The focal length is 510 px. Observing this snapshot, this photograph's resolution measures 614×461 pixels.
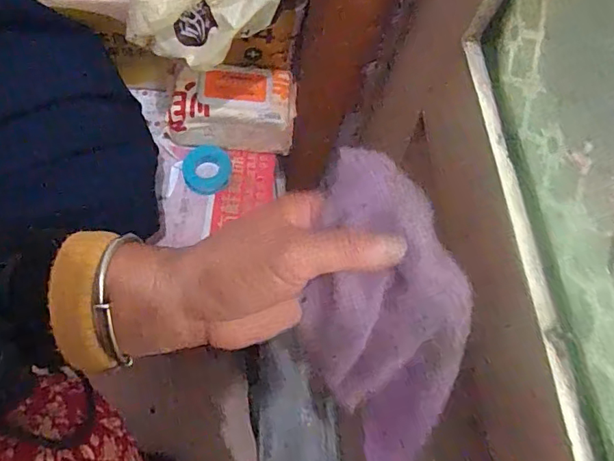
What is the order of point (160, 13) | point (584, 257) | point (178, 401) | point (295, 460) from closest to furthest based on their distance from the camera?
point (584, 257) < point (160, 13) < point (295, 460) < point (178, 401)

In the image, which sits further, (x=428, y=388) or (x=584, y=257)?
(x=428, y=388)

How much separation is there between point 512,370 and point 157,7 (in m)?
0.489

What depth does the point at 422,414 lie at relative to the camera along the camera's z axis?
1.259ft

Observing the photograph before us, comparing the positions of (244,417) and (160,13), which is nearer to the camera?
(160,13)

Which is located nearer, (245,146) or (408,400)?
(408,400)

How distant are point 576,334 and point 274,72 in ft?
1.541

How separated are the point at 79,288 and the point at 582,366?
0.271 meters

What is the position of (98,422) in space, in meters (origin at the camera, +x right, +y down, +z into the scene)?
(-0.161, 0.144, 0.394)

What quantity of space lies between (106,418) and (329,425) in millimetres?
601

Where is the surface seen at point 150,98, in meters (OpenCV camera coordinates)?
(-0.229, -0.194, 0.699)

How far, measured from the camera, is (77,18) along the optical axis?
0.554 m

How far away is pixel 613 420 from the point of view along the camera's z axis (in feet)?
0.942

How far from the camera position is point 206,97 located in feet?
2.014

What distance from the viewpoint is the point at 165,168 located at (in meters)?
0.655

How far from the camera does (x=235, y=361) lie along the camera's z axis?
1.267 m

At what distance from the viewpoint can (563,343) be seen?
1.044 feet

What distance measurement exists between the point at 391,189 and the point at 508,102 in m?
0.130

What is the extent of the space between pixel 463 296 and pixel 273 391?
0.737m

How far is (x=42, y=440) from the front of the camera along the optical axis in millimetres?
331

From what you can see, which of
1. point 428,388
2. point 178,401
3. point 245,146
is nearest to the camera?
point 428,388

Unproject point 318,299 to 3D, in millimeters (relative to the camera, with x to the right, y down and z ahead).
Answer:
(4, 37, 306)

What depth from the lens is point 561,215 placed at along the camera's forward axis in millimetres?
318
